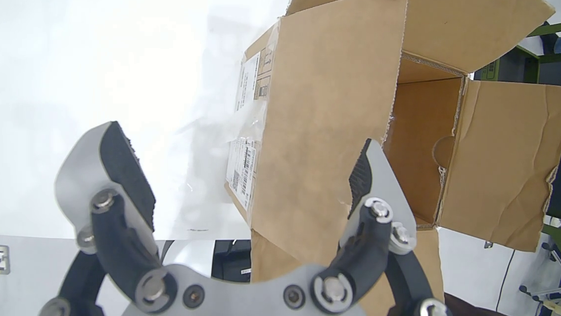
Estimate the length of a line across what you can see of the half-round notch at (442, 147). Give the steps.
Actual size: about 4.8 cm
Edges: (439, 166), (445, 135)
Apparent size = sqrt((445 - 439)^2 + (166 - 135)^2) = 32 px
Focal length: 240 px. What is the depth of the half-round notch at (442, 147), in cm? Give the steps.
Depth = focal length * actual size / apparent size = 240 * 4.8 / 32 = 36.0 cm
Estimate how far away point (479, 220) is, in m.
0.32
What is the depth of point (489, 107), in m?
0.32
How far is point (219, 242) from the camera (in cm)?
80.8
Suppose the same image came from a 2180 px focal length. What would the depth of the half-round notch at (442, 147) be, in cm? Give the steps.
Depth = focal length * actual size / apparent size = 2180 * 4.8 / 32 = 327.0 cm
